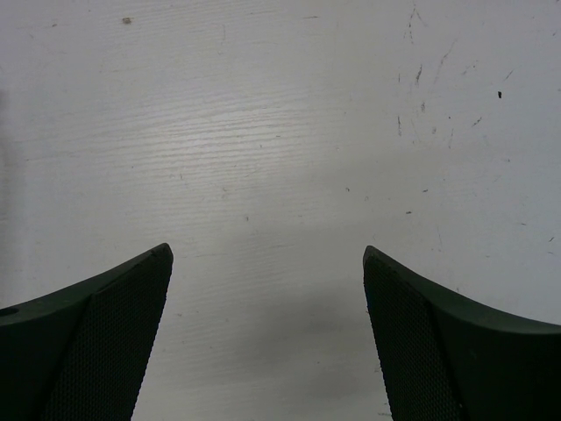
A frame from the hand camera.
Checking: how far is the spot at pixel (x=297, y=179) from my camera right now? A rough figure will do. about 27 cm
Checking: how far is the spot at pixel (x=62, y=26) from my camera right now? A rough figure will do. about 26 cm
Checking: how far is the spot at pixel (x=238, y=49) from my camera right now? A rough figure will do. about 27 cm
Checking: how far is the spot at pixel (x=251, y=249) from my camera right now? A rough figure will do. about 27 cm
Checking: how far is the spot at pixel (x=48, y=187) from my camera right now? A rough figure will do. about 26 cm
